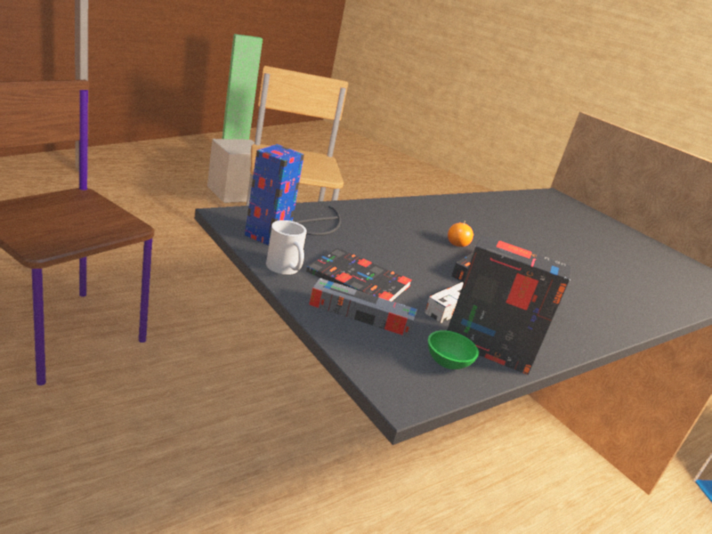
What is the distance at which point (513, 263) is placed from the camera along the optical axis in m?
1.018

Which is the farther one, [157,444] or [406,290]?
[157,444]

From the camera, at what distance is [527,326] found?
1050 millimetres

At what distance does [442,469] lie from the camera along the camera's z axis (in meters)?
1.958

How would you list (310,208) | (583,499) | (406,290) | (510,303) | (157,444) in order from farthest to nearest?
1. (583,499)
2. (157,444)
3. (310,208)
4. (406,290)
5. (510,303)

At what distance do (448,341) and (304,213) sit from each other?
58.9 cm

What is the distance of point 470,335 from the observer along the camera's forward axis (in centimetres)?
109.9

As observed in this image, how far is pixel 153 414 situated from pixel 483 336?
1246mm

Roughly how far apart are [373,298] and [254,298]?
5.158ft

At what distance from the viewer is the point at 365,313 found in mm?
1112

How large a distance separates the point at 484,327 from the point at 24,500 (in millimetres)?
1287

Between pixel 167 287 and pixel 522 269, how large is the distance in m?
1.895

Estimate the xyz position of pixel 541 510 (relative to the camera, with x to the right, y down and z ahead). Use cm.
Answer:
(59.1, 77.5, 189.3)

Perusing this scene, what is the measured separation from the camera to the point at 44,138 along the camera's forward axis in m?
1.972

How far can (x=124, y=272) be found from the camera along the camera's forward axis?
2.584 meters

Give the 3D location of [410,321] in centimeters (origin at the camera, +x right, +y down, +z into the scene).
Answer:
(10.1, 10.1, 109.5)

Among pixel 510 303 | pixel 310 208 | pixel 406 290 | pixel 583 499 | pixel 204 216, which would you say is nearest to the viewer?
pixel 510 303

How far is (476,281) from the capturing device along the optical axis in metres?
1.055

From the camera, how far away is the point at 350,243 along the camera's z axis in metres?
1.417

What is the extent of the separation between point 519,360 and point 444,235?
571 millimetres

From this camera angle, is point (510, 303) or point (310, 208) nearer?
point (510, 303)

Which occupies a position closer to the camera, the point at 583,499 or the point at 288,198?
the point at 288,198

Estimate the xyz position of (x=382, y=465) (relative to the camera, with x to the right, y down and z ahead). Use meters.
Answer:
(0.085, 0.641, 1.915)
